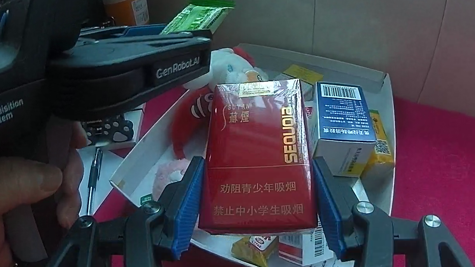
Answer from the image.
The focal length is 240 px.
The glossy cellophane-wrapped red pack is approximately 5.0 centimetres in width.
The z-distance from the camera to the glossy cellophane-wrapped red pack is 10.1 centimetres.
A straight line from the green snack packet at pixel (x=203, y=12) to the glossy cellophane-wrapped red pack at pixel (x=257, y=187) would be 16.1 centimetres long.
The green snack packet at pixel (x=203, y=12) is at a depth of 20.0 centimetres.
